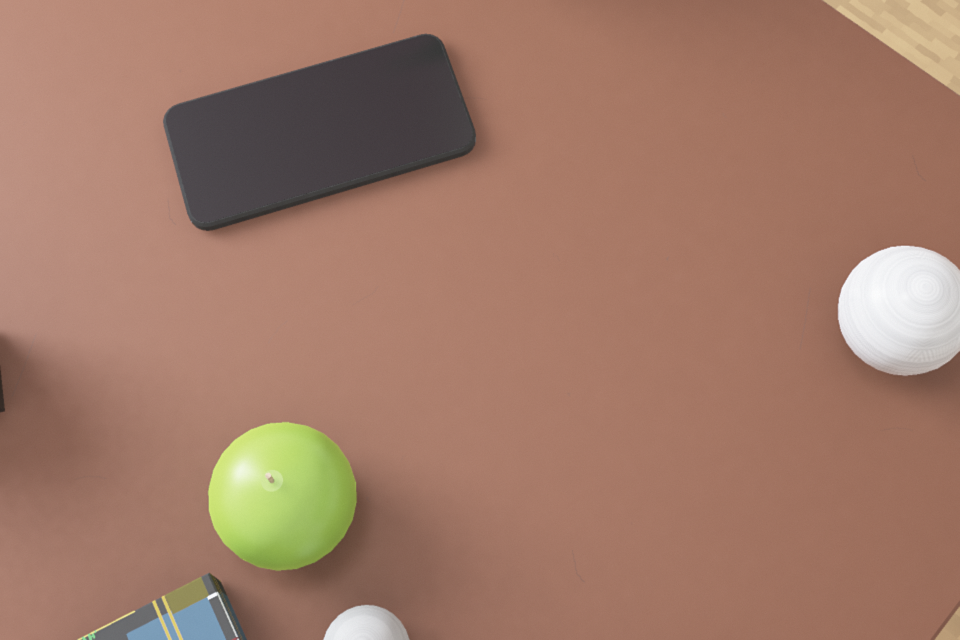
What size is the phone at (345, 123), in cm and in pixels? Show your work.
Actual size ≈ 15.8 cm
Opposite edges: (176, 172), (460, 91)
Apparent size = √((460 - 176)² + (172 - 91)²) = 295 px
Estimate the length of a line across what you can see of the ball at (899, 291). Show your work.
Actual size ≈ 6.0 cm
Opposite edges: (899, 247), (899, 374)
Apparent size = 374 - 247 = 127 px
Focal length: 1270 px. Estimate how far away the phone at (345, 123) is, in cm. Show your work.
Depth = focal length · actual size / apparent size = 1270 · 15.8 / 295 = 68.0 cm
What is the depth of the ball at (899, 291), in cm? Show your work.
Depth = focal length · actual size / apparent size = 1270 · 6.0 / 127 = 60.0 cm
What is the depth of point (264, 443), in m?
0.570
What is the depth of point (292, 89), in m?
0.689
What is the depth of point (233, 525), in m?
0.563
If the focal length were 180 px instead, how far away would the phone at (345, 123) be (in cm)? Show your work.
Depth = focal length · actual size / apparent size = 180 · 15.8 / 295 = 9.6 cm
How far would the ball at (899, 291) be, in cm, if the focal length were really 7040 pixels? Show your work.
Depth = focal length · actual size / apparent size = 7040 · 6.0 / 127 = 332.6 cm
